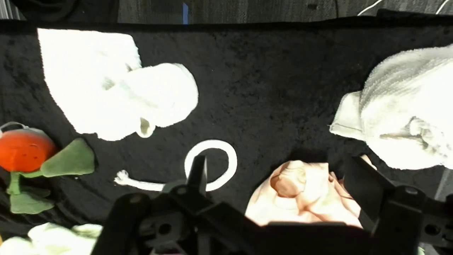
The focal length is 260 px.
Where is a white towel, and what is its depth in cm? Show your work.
Position in the image: (92, 81)
Opposite edges: (46, 83), (198, 90)
Apparent span = sqrt((198 - 46)^2 + (90 - 83)^2) = 152 px
True span ≈ 23.9 cm
Depth = focal length * true span / apparent span = 260 * 23.9 / 152 = 40.9 cm
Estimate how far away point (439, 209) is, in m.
0.110
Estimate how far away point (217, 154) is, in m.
0.453
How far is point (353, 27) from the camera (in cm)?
35.5
